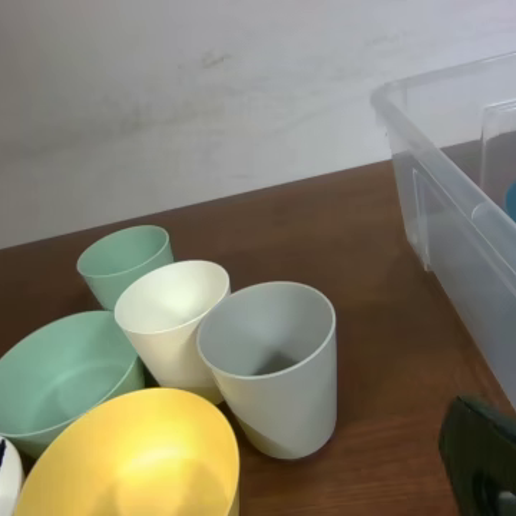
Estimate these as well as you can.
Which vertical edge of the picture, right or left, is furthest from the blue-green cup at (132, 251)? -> right
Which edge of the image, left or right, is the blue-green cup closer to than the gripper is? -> left
